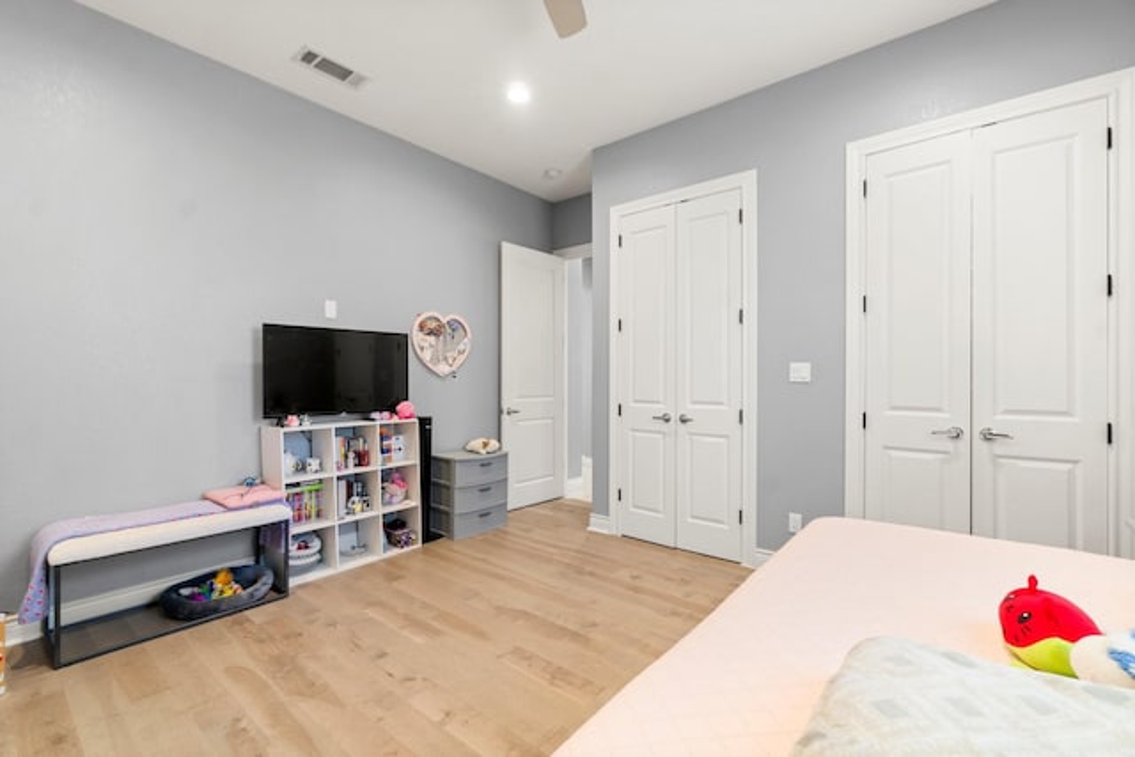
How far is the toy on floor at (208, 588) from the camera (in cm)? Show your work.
Edges: (180, 596), (233, 571)
Physical span ≈ 29.8 cm
Span in the image = √((233 − 180)² + (596 − 571)²) = 59 px
Focal length ≈ 500 px
Depth = focal length × physical span / span in the image = 500 × 29.8 / 59 = 252.5 cm
